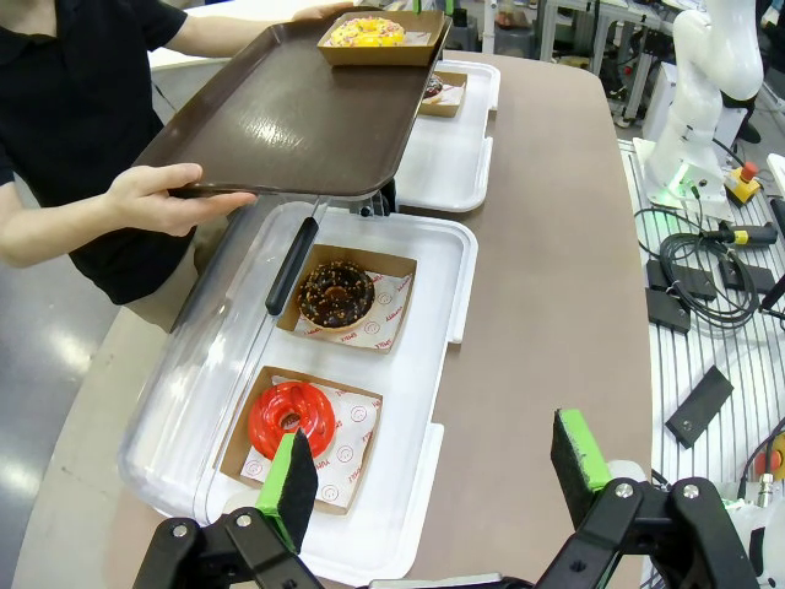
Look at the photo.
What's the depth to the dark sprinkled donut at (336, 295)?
roughly 53.3 cm
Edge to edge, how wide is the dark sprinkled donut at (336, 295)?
roughly 9.1 cm
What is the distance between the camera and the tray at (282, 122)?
roughly 44.2 cm
